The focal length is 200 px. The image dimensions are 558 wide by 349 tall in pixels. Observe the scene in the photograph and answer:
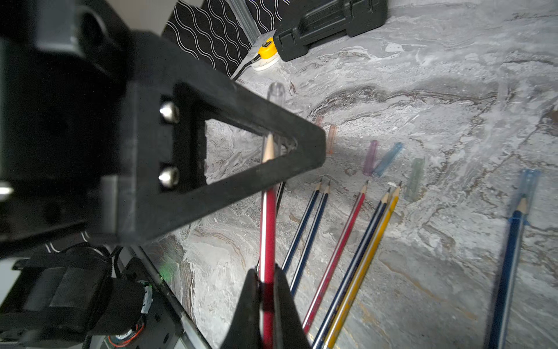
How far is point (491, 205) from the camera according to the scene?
0.552 ft

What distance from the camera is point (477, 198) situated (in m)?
0.175

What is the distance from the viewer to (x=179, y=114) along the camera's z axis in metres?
0.071

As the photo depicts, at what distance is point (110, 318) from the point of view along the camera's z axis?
0.820ft

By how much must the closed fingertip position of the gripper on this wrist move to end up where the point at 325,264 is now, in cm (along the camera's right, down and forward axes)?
(5.9, 4.3, 11.5)

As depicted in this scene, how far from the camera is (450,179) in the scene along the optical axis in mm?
193

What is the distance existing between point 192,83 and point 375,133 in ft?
0.843

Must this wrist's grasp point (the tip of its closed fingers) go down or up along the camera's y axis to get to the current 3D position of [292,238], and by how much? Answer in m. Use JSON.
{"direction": "down", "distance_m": 0.029}

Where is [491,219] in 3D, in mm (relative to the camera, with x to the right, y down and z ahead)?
(186, 38, 164)

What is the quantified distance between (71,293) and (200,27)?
2.300 feet

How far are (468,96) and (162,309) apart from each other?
18.46 inches

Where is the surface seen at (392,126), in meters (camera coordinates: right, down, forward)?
(0.161, -0.054, 0.255)

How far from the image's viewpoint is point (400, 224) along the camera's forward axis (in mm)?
194

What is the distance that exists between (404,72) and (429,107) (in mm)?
79

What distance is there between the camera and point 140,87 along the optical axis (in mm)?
62

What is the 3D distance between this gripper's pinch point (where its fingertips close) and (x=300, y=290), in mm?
138

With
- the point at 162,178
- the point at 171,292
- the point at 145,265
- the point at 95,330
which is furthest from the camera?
the point at 145,265

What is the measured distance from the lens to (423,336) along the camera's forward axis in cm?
15.0

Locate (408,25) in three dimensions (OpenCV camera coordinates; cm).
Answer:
(24.5, -23.8, 34.3)

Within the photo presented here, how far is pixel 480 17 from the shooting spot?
0.904 ft

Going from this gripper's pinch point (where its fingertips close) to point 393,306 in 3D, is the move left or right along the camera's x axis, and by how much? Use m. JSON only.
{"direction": "right", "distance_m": 0.105}

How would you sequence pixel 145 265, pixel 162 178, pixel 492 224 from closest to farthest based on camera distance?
pixel 162 178 < pixel 492 224 < pixel 145 265

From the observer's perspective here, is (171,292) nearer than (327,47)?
Yes

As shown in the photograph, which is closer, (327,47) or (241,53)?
(327,47)

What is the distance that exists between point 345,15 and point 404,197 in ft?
1.191

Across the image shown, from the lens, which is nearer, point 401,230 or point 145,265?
point 401,230

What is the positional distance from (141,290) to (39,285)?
0.116m
